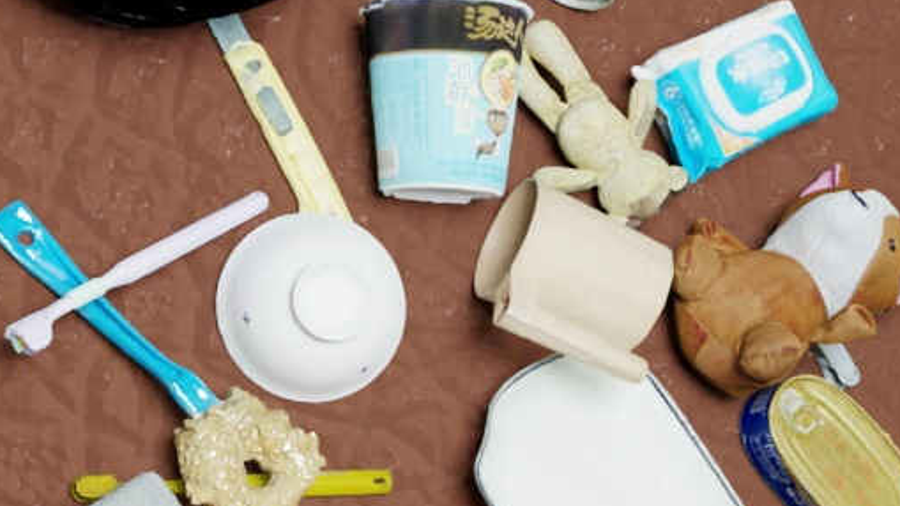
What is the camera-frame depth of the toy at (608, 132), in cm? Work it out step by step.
Opposite edges: (517, 83), (686, 186)
Physical size parallel to the image plane ≈ 13.3 cm
Apparent size = √((686 - 517)² + (186 - 83)²) = 198 px
Focal length ≈ 1620 px
Distance from the camera = focal length × physical size / apparent size = 1620 × 13.3 / 198 = 108.8 cm
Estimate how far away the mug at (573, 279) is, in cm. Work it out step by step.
Opposite edges: (483, 240), (661, 315)
Physical size parallel to the image plane ≈ 12.2 cm
Apparent size = √((661 - 483)² + (315 - 240)²) = 193 px
Distance from the camera = focal length × physical size / apparent size = 1620 × 12.2 / 193 = 102.4 cm
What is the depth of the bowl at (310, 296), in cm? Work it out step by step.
Opposite edges: (215, 307), (407, 307)
Physical size parallel to the image plane ≈ 11.5 cm
Apparent size = 407 - 215 = 192 px
Distance from the camera = focal length × physical size / apparent size = 1620 × 11.5 / 192 = 97.0 cm
